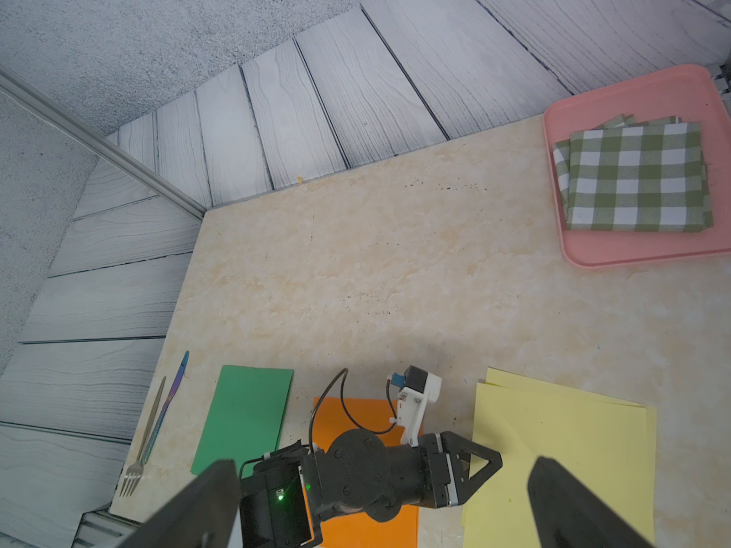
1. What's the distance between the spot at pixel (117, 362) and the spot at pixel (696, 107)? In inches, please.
roughly 45.5 in
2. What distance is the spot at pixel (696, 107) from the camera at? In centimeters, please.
roughly 41.5 cm
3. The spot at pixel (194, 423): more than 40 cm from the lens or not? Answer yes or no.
yes
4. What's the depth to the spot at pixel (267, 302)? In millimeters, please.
roughly 669 mm
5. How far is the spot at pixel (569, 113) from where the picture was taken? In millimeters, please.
roughly 515 mm
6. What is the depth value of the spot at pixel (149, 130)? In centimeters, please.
roughly 74.3 cm
